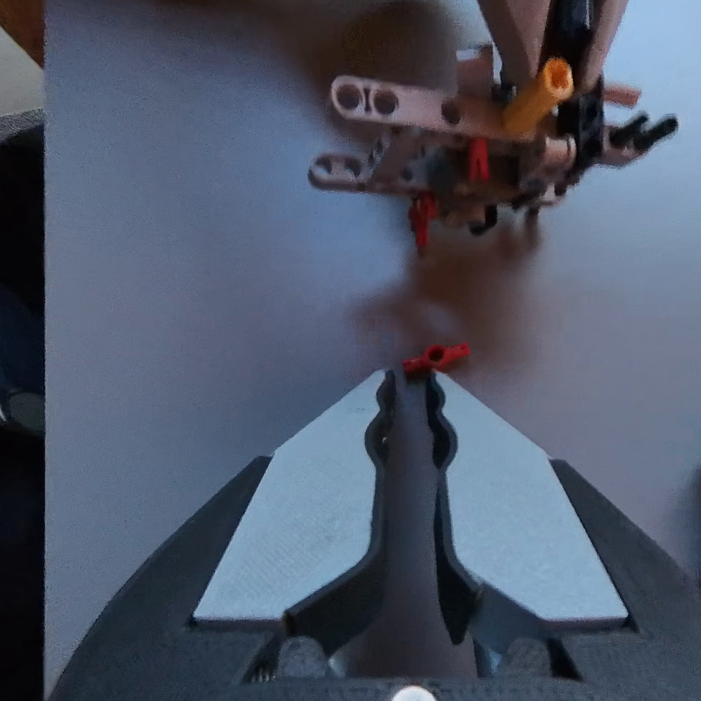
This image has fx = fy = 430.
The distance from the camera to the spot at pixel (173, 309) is 18.5 cm.
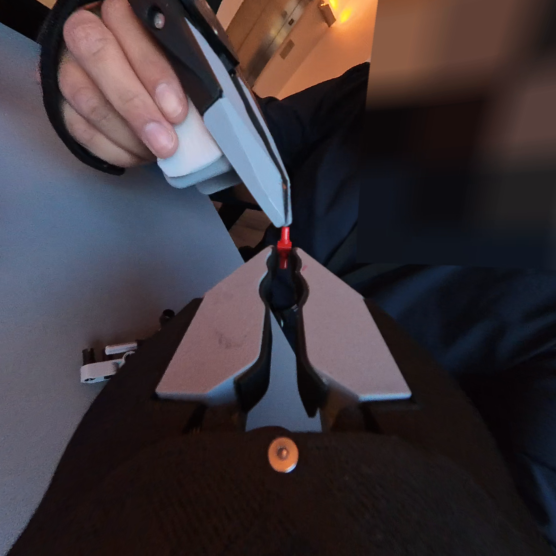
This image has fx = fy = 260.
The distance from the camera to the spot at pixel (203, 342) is 7.9 cm.
